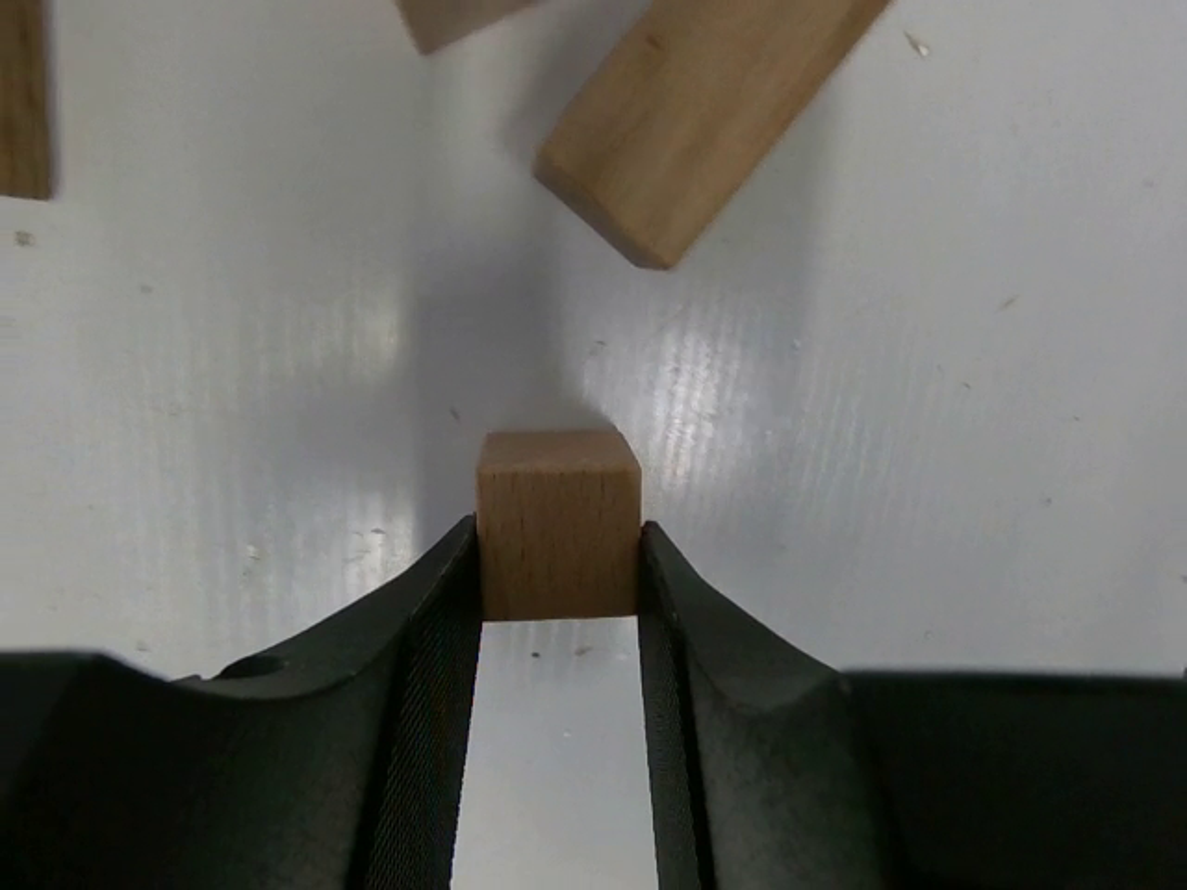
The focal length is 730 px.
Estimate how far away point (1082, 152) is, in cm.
15.4
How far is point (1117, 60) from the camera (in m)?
0.150
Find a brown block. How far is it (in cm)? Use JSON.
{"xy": [559, 492], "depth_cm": 13.2}
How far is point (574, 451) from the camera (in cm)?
14.1
